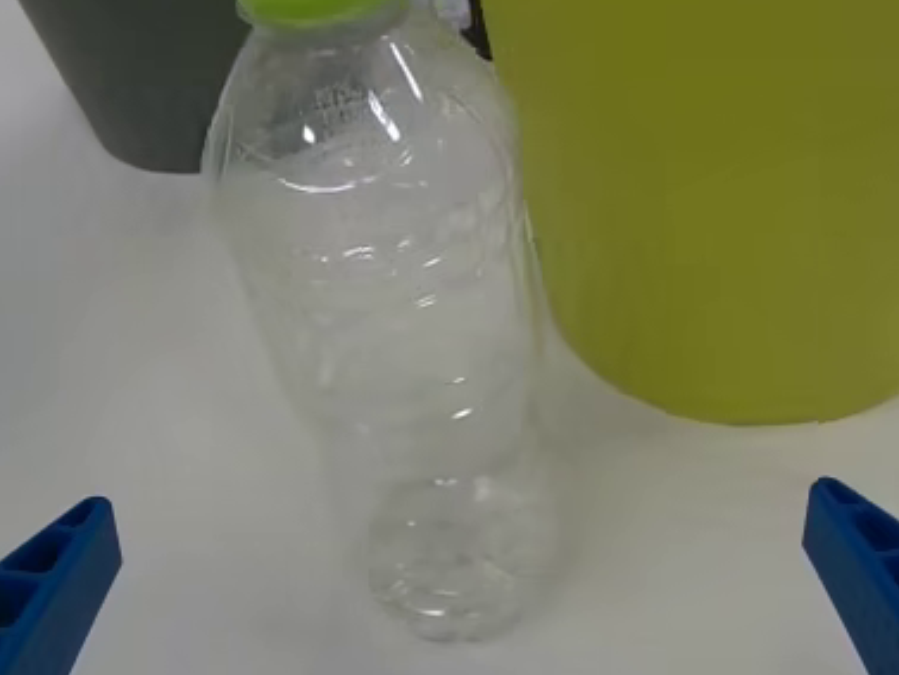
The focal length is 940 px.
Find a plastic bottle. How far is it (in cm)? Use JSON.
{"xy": [395, 286], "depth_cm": 17.6}
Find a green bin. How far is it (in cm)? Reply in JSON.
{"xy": [759, 22], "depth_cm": 20.4}
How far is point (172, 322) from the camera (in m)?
0.386
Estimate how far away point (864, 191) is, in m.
0.236
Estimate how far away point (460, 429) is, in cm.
20.6
